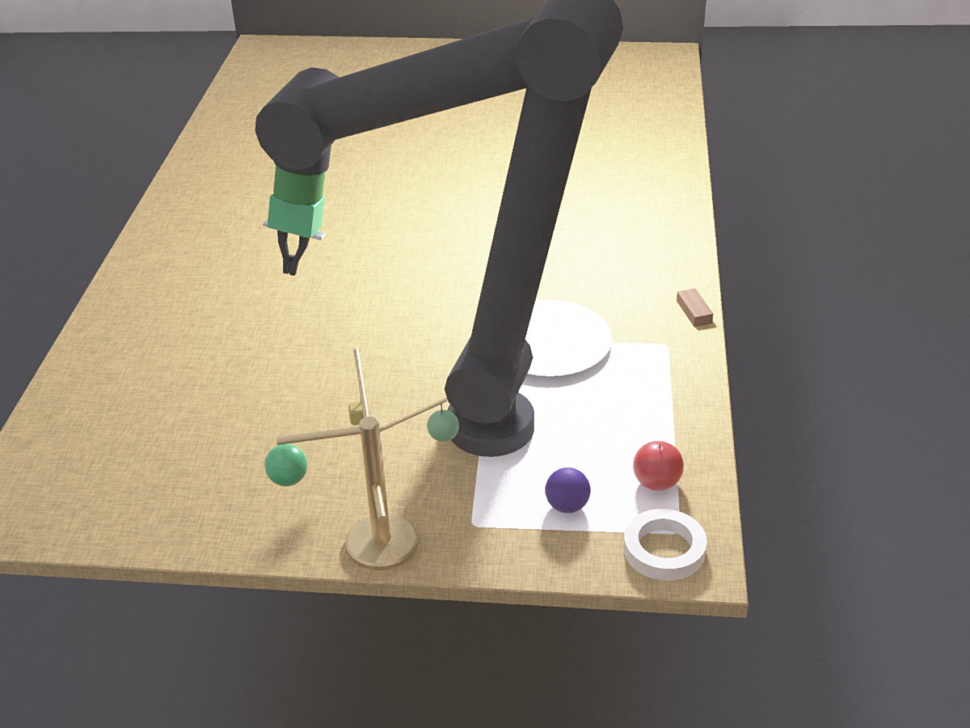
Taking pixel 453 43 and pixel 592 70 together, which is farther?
pixel 453 43

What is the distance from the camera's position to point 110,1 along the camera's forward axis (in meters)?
5.169

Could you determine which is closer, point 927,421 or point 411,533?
point 411,533

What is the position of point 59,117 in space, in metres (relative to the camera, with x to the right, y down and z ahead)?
(-1.590, -0.919, 4.640)

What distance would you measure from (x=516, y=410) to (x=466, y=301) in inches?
14.14

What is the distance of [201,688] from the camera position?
8.485 ft

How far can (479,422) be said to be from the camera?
190.4cm

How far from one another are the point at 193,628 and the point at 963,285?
2390 mm

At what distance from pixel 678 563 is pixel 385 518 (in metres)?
0.409

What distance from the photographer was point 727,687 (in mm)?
2559

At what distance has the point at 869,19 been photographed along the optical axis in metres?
5.106

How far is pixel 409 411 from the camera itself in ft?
6.560

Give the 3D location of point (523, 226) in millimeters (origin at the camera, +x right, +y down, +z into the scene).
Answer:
(51, -184, 1658)

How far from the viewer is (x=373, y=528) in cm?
173.7

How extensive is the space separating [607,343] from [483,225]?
0.459m

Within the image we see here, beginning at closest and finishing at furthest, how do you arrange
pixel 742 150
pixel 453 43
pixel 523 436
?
pixel 453 43 → pixel 523 436 → pixel 742 150

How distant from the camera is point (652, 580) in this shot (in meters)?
1.707

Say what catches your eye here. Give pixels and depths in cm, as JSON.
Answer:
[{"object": "block", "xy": [694, 307], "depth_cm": 216.7}, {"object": "ball", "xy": [442, 425], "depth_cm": 163.5}]
